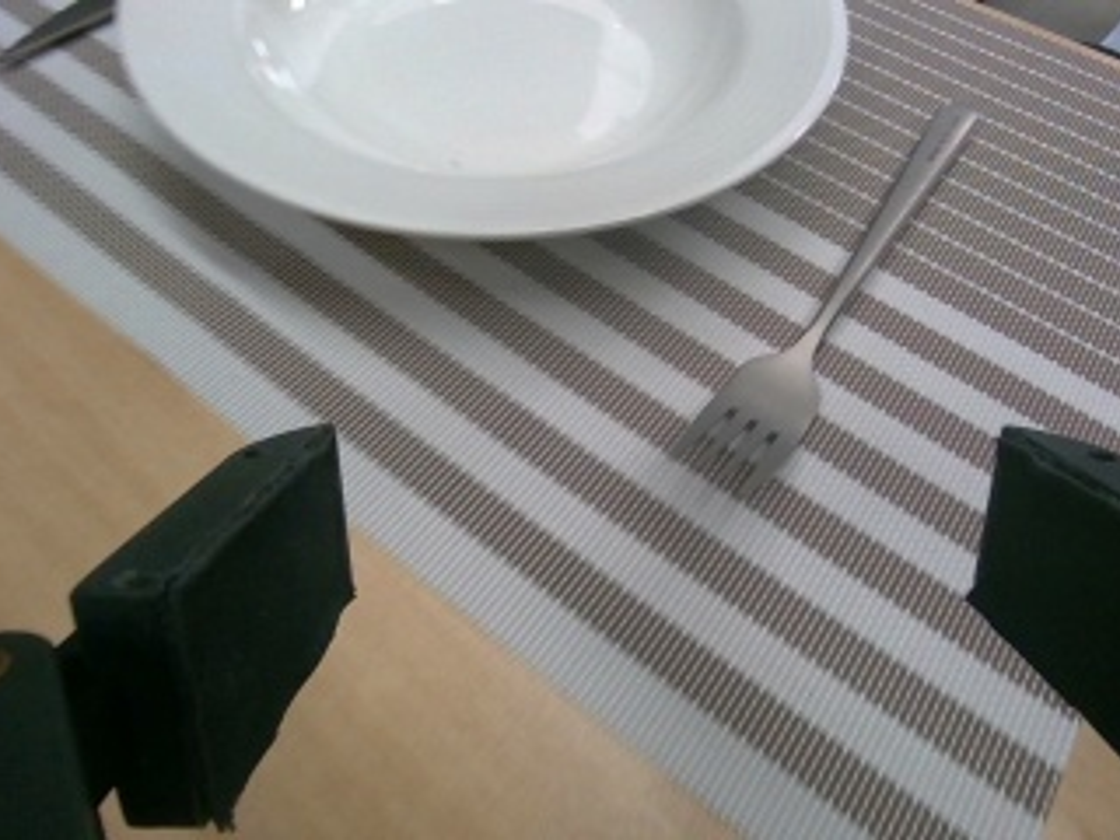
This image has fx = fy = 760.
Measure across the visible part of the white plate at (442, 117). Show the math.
True size ≈ 16.5 cm
Edges: (162, 119), (813, 119)
Apparent size = 813 − 162 = 651 px
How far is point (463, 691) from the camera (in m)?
0.16
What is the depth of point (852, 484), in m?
0.19
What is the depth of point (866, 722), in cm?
15.8
